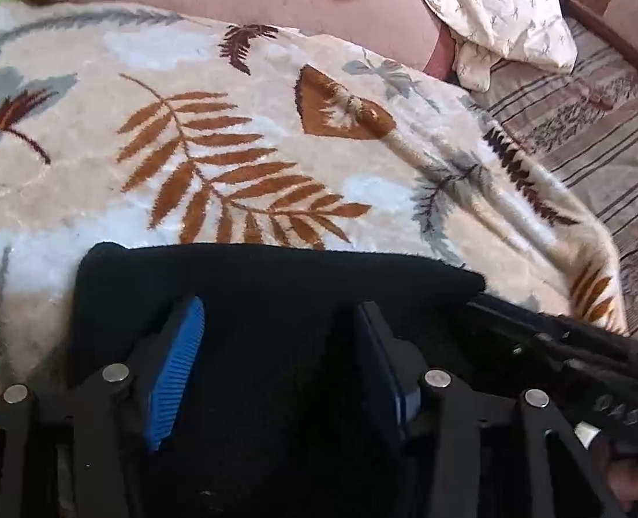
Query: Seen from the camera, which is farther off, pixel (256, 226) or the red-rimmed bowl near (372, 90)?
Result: can't see any red-rimmed bowl
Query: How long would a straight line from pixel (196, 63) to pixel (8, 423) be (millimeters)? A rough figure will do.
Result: 288 millimeters
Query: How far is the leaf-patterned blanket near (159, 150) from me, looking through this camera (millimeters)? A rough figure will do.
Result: 176 millimeters
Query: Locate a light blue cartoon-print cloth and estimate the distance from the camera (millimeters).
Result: not visible
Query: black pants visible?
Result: yes
